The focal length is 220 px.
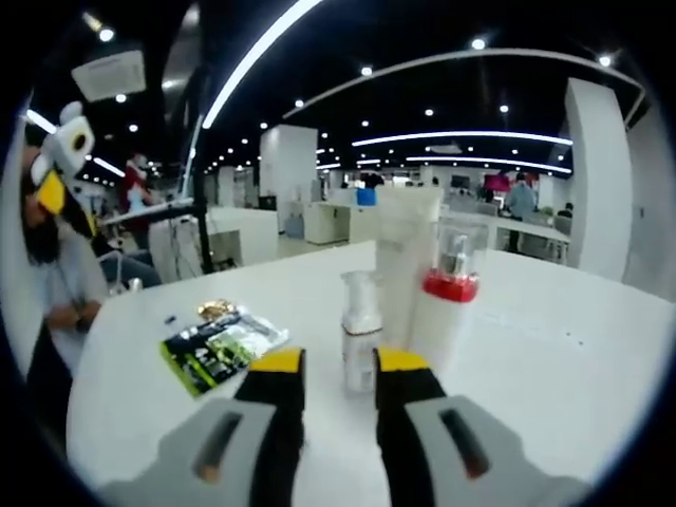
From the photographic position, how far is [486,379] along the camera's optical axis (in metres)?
0.177

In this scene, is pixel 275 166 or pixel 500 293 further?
pixel 275 166

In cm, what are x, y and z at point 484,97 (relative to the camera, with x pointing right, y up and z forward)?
(225.7, 239.6, 226.4)

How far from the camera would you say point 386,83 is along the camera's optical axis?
2606 mm

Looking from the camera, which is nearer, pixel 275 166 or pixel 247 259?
pixel 247 259

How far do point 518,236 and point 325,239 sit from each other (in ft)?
9.806

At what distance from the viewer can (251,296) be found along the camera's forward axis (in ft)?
1.284

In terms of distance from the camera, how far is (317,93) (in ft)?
9.805

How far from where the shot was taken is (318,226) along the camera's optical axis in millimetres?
3619

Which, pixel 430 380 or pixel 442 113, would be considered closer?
pixel 430 380

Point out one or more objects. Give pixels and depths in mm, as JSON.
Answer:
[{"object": "red-collared bottle", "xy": [449, 306], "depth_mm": 125}, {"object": "small pump bottle", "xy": [361, 333], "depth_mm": 153}, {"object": "tube", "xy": [407, 259], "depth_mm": 157}]

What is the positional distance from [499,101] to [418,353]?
4043mm

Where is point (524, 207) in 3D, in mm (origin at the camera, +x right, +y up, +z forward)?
(2883, 680, 2512)

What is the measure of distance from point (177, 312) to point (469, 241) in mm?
418

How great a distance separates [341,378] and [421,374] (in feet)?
0.518

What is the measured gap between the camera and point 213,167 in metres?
4.459

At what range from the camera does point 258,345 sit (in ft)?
0.829

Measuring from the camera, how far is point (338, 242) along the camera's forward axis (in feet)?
12.473
